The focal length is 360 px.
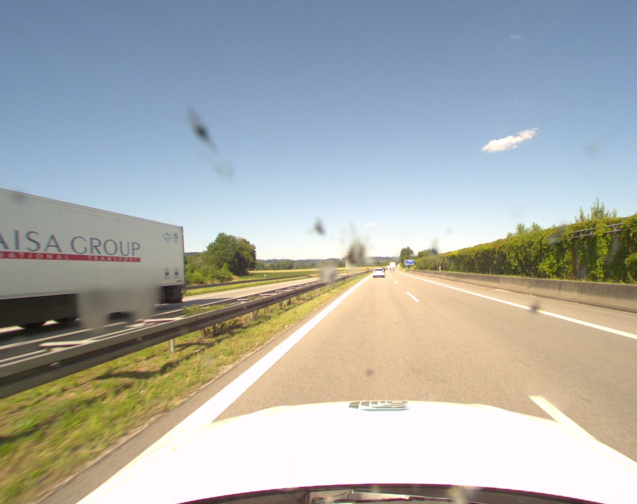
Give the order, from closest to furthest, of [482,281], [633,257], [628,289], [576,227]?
[628,289] → [633,257] → [576,227] → [482,281]

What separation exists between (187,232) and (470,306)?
1457 cm

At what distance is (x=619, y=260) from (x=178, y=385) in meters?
16.5

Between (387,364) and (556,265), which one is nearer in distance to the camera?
(387,364)

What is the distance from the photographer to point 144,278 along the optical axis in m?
16.3

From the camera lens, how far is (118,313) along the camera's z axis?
14.8 meters

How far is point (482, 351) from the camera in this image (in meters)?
6.13

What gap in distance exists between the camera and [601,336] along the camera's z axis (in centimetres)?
680

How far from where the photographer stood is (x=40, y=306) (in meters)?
11.7

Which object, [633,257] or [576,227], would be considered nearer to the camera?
[633,257]

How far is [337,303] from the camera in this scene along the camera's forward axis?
51.0 feet

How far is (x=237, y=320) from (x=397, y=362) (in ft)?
17.4

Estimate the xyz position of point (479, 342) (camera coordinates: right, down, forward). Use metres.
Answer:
(3.31, 1.83, 6.89)

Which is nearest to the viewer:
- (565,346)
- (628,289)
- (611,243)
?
(565,346)

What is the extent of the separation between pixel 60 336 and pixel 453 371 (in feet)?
38.7

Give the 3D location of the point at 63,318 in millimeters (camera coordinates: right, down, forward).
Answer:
(-7719, 2077, 12543)

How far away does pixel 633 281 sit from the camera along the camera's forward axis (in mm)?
12367

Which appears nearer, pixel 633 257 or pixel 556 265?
pixel 633 257

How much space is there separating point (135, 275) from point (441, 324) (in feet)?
40.5

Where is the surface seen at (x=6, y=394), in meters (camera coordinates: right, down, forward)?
(-2.75, 1.27, 3.70)

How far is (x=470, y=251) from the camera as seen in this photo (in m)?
36.4

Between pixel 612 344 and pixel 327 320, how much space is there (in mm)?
7232

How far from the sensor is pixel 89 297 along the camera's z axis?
44.3 feet
